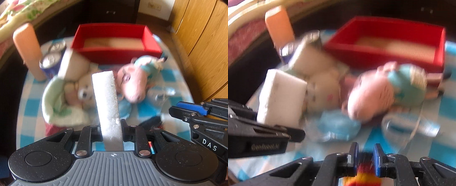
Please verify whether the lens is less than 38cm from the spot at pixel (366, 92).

yes

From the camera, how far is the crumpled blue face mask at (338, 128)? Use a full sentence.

The crumpled blue face mask at (338, 128) lies at roughly 26.8cm from the camera.

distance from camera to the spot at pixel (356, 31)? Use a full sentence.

The camera's distance to the spot at pixel (356, 31) comes out to 48.9cm.

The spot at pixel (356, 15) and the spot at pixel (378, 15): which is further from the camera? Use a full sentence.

Ranking the spot at pixel (356, 15) and the spot at pixel (378, 15) by depth, the farther comes out as the spot at pixel (378, 15).

